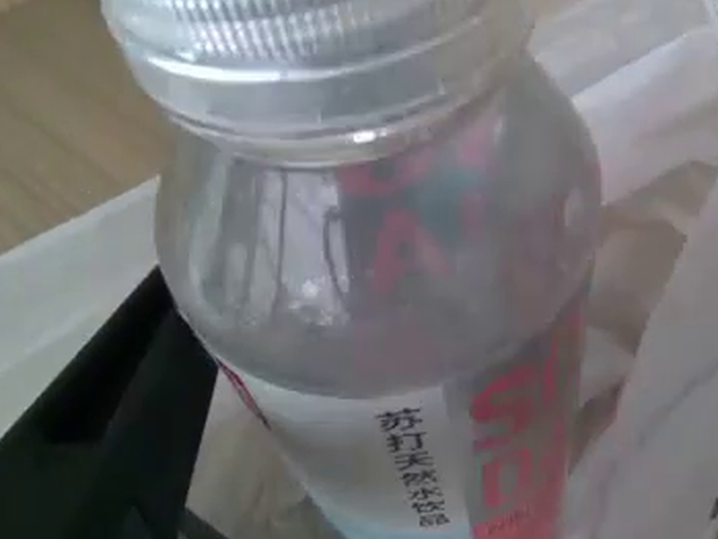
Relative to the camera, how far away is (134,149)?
1.175 ft

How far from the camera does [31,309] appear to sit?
20.5cm

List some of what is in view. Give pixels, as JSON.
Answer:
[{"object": "water bottle", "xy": [391, 309]}]

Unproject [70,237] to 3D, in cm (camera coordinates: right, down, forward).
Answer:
(-8.6, -1.0, 21.6)

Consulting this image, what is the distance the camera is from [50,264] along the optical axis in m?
0.212

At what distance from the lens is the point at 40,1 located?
474 mm

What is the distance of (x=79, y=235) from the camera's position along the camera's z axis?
0.217 meters

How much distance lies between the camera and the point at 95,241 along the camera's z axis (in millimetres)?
219

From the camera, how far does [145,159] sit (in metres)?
0.352

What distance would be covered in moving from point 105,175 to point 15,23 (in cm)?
18.7

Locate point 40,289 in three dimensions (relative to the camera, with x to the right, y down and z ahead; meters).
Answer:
(-0.091, 0.006, 0.208)

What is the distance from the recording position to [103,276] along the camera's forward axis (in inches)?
8.49
